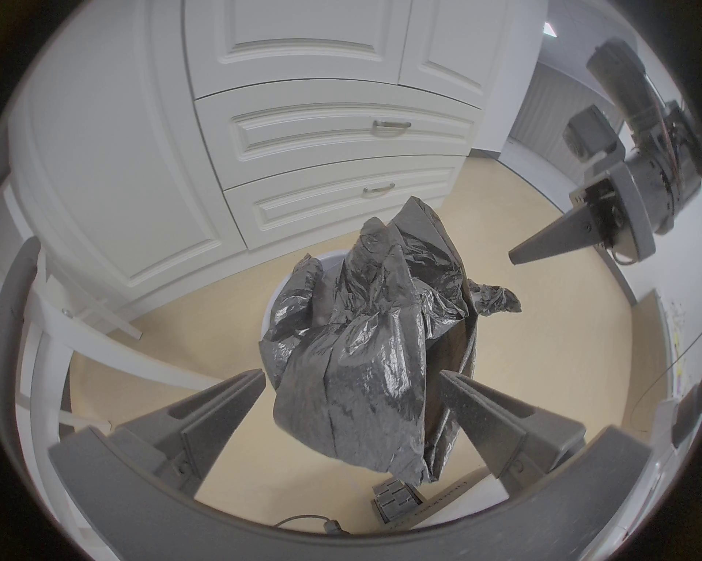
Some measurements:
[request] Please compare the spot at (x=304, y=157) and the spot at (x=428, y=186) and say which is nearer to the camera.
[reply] the spot at (x=304, y=157)
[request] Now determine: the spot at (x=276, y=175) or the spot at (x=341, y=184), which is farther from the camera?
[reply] the spot at (x=341, y=184)
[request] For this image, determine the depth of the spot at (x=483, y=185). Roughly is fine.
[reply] 41 in
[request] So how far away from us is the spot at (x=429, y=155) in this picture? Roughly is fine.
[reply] 20 in
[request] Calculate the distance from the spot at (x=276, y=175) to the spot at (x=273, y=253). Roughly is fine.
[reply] 9 in
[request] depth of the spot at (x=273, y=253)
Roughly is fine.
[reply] 21 in
